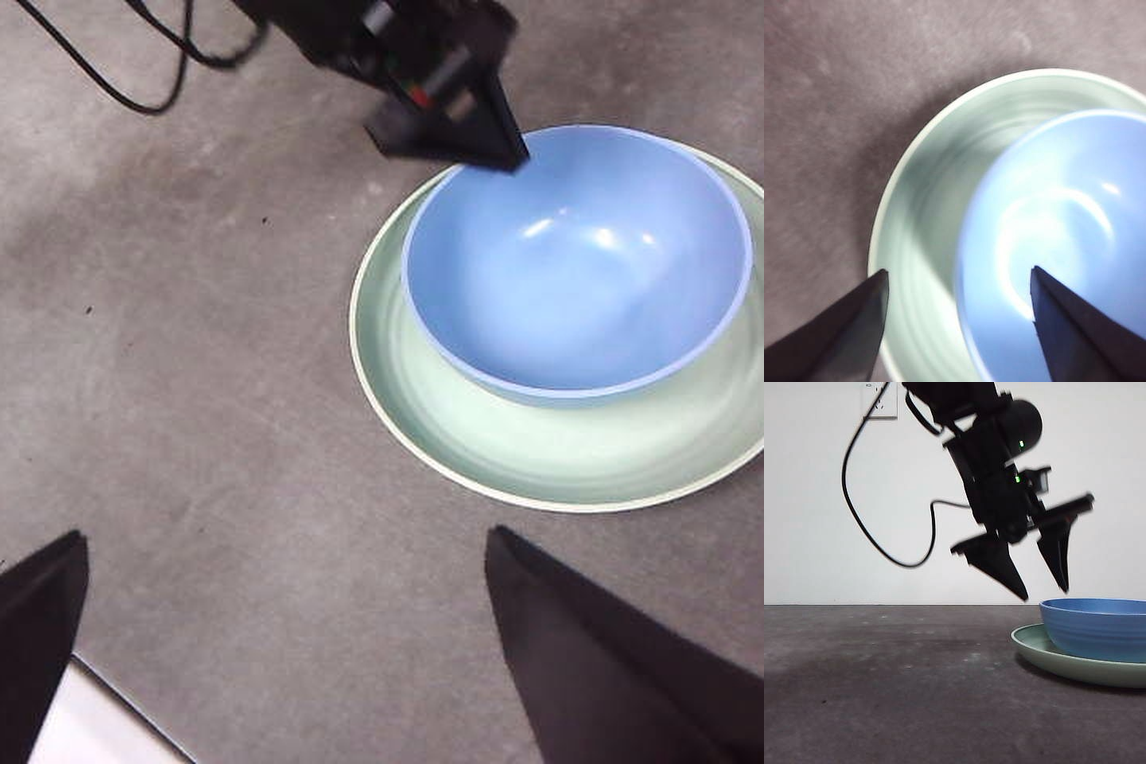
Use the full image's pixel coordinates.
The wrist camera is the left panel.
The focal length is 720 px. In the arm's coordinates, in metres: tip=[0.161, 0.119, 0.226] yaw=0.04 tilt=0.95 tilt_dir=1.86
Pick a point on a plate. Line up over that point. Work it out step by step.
Plate: at (561, 454)
Going straight down, the gripper lands at: (453, 701)
Gap right in the picture ≈ 0.059 m
Gap up in the picture ≈ 0.099 m
Picture right, in the arm's axes = (cos(yaw), sin(yaw)) = (cos(0.04), sin(0.04)) = (0.999, 0.040)
Picture up, in the arm's axes = (-sin(yaw), cos(yaw)) = (-0.040, 0.999)
Move = gap right × picture right + gap up × picture up = 0.059 × (0.999, 0.040) + 0.099 × (-0.040, 0.999) = (0.055, 0.101) m
Goal = tip + move = (0.161, 0.119) + (0.055, 0.101) = (0.216, 0.220) m
Length of the move = √(0.055² + 0.101²) = 0.115 m
Lined up before the move (within 0.02 m)? 0.115 ≥ 0.02, so no
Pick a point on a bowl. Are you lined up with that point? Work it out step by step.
Bowl: at (577, 256)
Going straight down, the gripper lands at: (453, 701)
Gap right in the picture ≈ 0.086 m
Gap up in the picture ≈ 0.204 m
Picture right, in the arm's axes = (cos(yaw), sin(yaw)) = (cos(0.04), sin(0.04)) = (0.999, 0.040)
Picture up, in the arm's axes = (-sin(yaw), cos(yaw)) = (-0.040, 0.999)
Move = gap right × picture right + gap up × picture up = 0.086 × (0.999, 0.040) + 0.204 × (-0.040, 0.999) = (0.078, 0.207) m
Goal = tip + move = (0.161, 0.119) + (0.078, 0.207) = (0.239, 0.326) m
Length of the move = √(0.078² + 0.207²) = 0.221 m
Lined up (within 0.02 m)? 0.221 ≥ 0.02, so no
